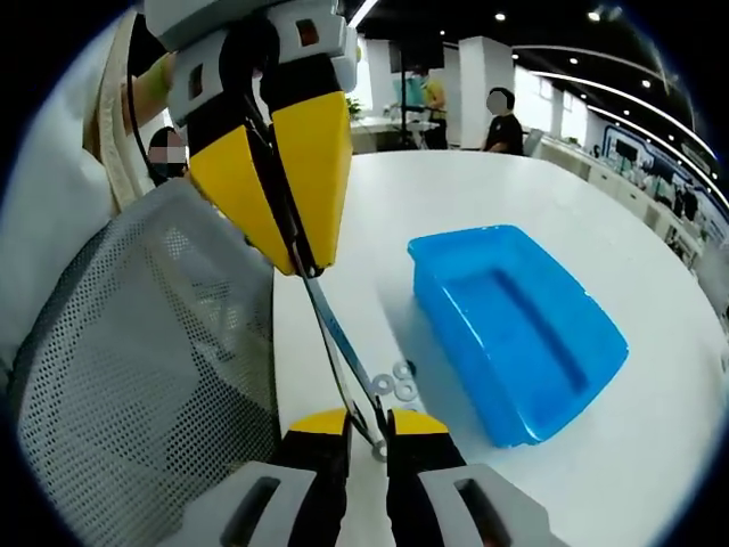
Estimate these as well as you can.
| nearer item, the open blue plastic container at pixel (513, 331) vs the spot at pixel (357, 491) | The spot at pixel (357, 491). |
| closer: the spot at pixel (567, 233) or the spot at pixel (209, 299) | The spot at pixel (209, 299). |
| lens-to-spot at pixel (377, 177) distance | 47.7 centimetres. |
| estimated 3D distance, the spot at pixel (567, 233) to the spot at pixel (209, 299) | 50.7 centimetres. |
| distance between the open blue plastic container at pixel (513, 331) and the spot at pixel (190, 347) | 26.5 centimetres. |
| Euclidean the spot at pixel (377, 177)–the spot at pixel (376, 194) | 10.8 centimetres. |
| foreground pick, the spot at pixel (376, 194) vs the spot at pixel (347, 368) | The spot at pixel (347, 368). |
